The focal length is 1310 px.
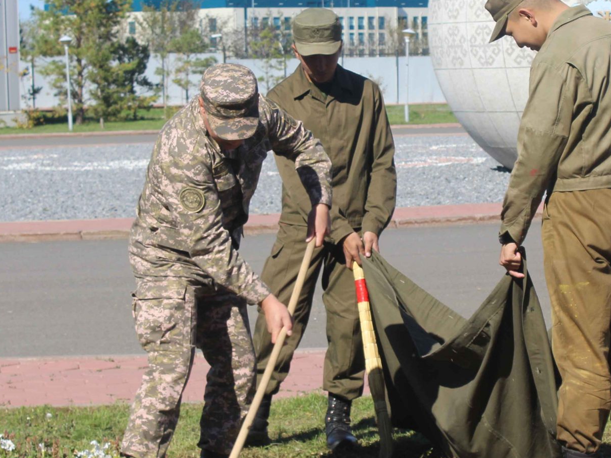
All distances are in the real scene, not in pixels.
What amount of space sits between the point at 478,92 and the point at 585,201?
46.6 feet

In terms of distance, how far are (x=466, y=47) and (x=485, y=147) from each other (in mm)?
1991

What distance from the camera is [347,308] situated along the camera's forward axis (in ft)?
19.8

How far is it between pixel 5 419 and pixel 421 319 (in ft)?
7.30

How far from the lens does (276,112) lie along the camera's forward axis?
16.3ft

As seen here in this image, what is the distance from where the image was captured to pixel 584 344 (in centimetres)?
477

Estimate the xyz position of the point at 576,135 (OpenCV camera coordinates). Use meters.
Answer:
(0.99, -0.34, 4.71)

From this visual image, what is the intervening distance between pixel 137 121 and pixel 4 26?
837 centimetres

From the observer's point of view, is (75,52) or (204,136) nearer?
(204,136)

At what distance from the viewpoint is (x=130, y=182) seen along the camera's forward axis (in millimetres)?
20342

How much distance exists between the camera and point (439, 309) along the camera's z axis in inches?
222

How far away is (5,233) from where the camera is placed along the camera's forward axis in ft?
47.8

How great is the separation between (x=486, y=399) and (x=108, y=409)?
88.6 inches

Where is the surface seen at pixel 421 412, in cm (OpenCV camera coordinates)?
(49, 79, 561)

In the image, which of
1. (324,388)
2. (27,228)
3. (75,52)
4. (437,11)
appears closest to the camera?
(324,388)

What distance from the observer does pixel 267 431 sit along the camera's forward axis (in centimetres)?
627

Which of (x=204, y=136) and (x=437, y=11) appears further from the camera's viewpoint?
(x=437, y=11)

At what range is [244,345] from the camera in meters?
4.95

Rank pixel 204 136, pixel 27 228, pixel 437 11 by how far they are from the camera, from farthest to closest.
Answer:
pixel 437 11 → pixel 27 228 → pixel 204 136

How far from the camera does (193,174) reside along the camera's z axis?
460 centimetres

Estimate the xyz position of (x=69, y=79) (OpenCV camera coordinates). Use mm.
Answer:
(-7974, -5081, 45637)

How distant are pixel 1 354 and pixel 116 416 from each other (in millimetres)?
2120

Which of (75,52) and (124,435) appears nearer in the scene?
(124,435)
